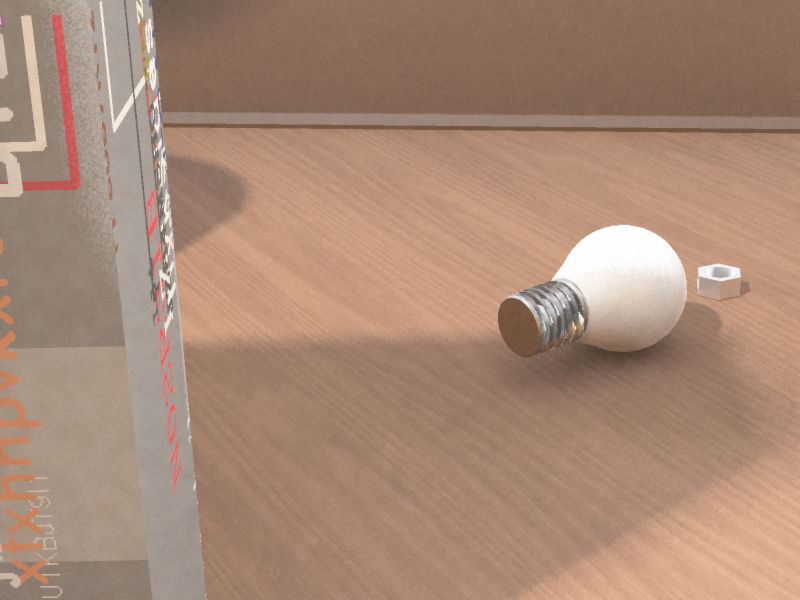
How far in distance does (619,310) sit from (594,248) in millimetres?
15

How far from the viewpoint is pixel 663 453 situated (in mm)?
313

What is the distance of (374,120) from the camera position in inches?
20.24

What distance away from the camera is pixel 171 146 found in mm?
507

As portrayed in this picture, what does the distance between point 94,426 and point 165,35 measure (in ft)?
0.99

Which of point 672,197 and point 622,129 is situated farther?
point 622,129

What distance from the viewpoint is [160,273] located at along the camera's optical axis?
22.6 cm

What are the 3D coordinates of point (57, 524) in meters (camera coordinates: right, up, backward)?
(-0.045, -0.029, -0.211)

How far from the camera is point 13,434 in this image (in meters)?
0.21

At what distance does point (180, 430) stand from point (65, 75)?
70 millimetres

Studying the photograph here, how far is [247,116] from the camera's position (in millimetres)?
519

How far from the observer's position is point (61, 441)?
20.6 centimetres

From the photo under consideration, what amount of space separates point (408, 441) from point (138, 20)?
0.13 meters

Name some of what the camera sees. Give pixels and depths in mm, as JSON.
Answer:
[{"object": "nut", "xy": [719, 282], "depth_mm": 379}]

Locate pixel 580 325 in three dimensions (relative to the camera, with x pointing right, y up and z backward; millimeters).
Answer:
(38, -5, -339)

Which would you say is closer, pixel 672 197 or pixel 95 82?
pixel 95 82

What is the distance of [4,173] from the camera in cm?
19.2

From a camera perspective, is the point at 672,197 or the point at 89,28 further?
the point at 672,197
